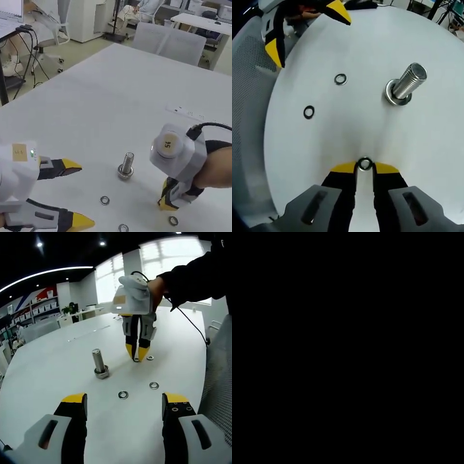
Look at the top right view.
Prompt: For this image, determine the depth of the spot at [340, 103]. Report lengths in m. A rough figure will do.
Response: 0.14 m

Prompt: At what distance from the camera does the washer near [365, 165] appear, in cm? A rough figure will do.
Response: 12 cm

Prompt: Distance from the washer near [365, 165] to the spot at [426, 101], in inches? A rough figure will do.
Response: 5 in

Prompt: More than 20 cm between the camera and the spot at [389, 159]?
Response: no

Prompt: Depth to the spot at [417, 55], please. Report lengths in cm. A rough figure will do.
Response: 14 cm

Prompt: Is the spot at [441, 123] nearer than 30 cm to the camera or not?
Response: yes

